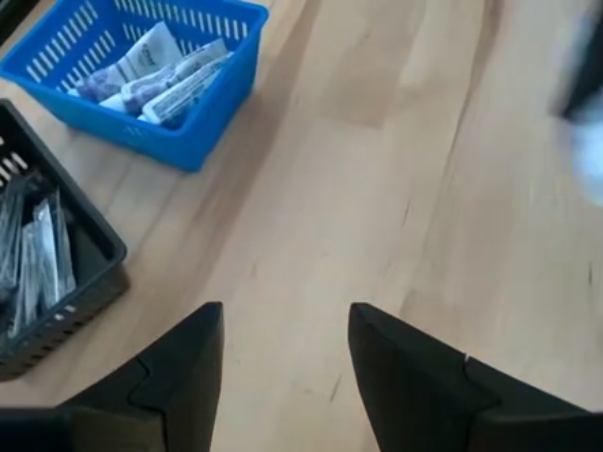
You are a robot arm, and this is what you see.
(1) Which image half, right or left, should the arm drop a lid in so it shares a side with the part of the blue bin seen at x=154, y=67?
Solution: left
(2) The blue bin seen at x=154, y=67 should sit in the middle of the final image. Trimming is not allowed, only adding canvas: which side, left or right?
Solution: left
